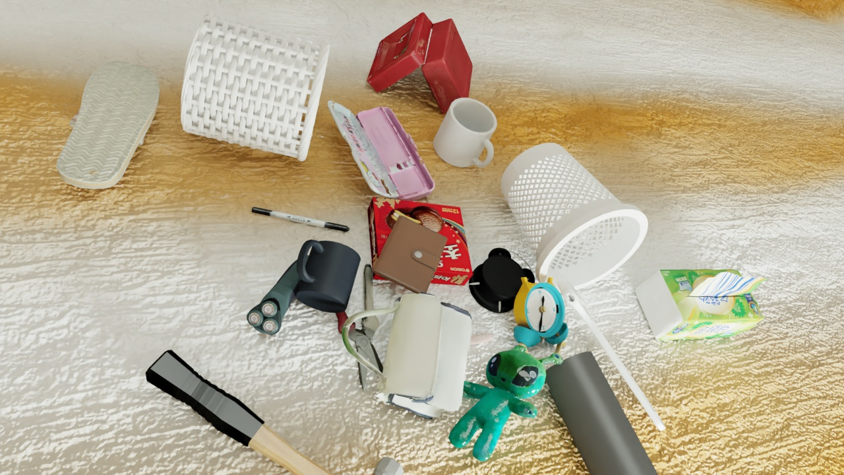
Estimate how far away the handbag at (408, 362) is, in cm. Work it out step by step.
Endpoints: (344, 345), (470, 345)
Actual span ≈ 16.8 cm
Apparent span = 470 - 344 = 126 px
Focal length ≈ 610 px
Depth = focal length × actual span / apparent span = 610 × 16.8 / 126 = 81.3 cm
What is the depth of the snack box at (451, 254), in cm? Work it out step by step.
Endpoints: (370, 240), (467, 240)
Actual span ≈ 15.5 cm
Apparent span = 467 - 370 = 97 px
Depth = focal length × actual span / apparent span = 610 × 15.5 / 97 = 97.5 cm
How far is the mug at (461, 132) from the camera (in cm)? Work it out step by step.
Endpoints: (464, 97), (464, 167)
Actual span ≈ 12.9 cm
Apparent span = 167 - 97 = 70 px
Depth = focal length × actual span / apparent span = 610 × 12.9 / 70 = 112.4 cm
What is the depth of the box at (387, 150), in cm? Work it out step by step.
Endpoints: (327, 102), (433, 189)
Actual span ≈ 23.5 cm
Apparent span = √((433 - 327)² + (189 - 102)²) = 137 px
Depth = focal length × actual span / apparent span = 610 × 23.5 / 137 = 104.6 cm
